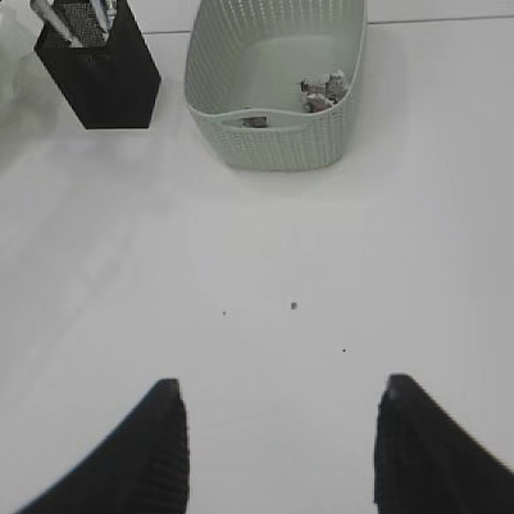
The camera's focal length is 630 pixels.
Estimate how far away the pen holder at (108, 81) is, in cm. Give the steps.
Actual size: about 9.6 cm
Edge pixels: (56, 83), (145, 43)
Size in the image = sqrt((145 - 56)^2 + (83 - 43)^2) = 98 px
Distance from the camera = focal length * actual size / size in the image = 630 * 9.6 / 98 = 61.7 cm
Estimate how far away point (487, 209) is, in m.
0.546
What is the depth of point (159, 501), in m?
0.095
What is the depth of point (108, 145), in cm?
65.4
